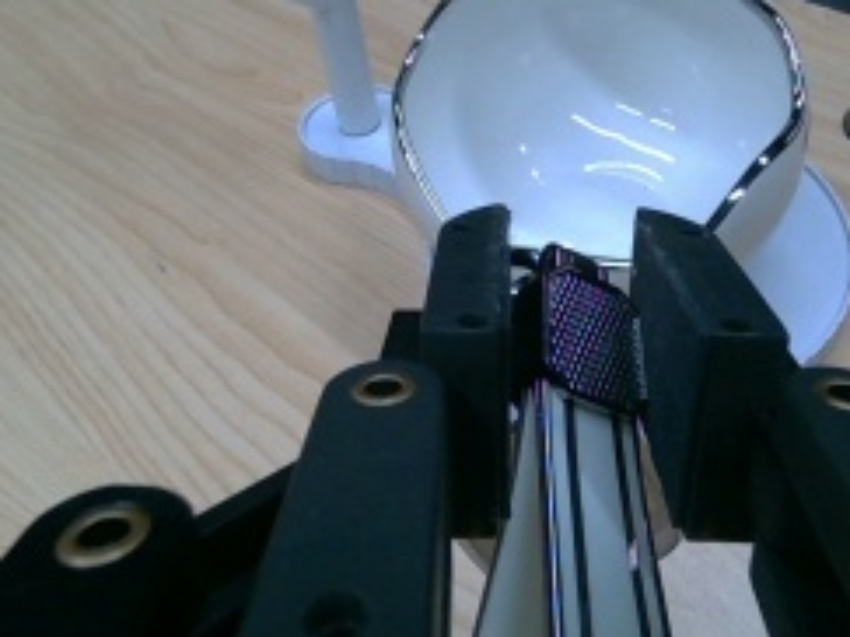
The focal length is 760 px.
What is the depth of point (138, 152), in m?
0.381
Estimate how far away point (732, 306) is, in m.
0.082
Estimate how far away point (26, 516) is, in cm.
25.2
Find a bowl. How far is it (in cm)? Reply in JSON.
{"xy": [599, 85], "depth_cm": 30.7}
